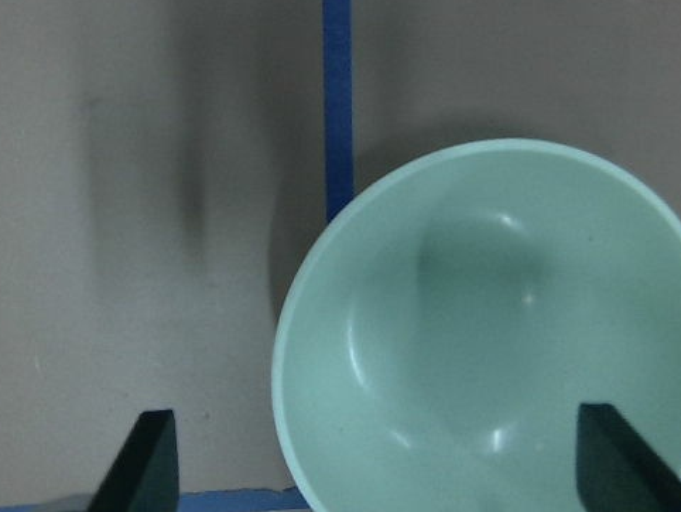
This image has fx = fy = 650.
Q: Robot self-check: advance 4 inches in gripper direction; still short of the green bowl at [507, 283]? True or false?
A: false
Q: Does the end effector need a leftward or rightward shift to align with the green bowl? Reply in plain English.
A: To bring the tool in line with the green bowl, nudge it right.
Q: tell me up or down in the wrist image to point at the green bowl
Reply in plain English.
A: In the camera picture, the jaws need to travel toward the green bowl by going up.
